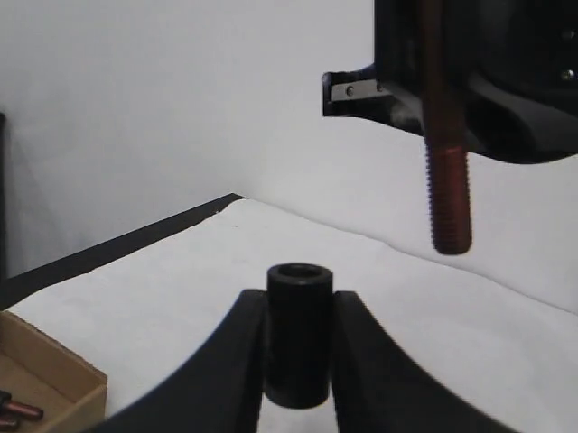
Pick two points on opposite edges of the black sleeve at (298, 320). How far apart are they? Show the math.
Real span ≈ 3.5 cm
Edge pixels: (297, 409), (300, 263)
Span in pixels = √((300 − 297)² + (409 − 263)²) = 146 px
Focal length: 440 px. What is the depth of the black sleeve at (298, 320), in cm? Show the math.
Depth = focal length × real span / span in pixels = 440 × 3.5 / 146 = 10.5 cm
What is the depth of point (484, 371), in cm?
50.3
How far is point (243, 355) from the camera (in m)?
0.083
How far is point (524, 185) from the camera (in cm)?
64.1
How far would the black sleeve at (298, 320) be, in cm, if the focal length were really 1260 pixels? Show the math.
Depth = focal length × real span / span in pixels = 1260 × 3.5 / 146 = 30.2 cm
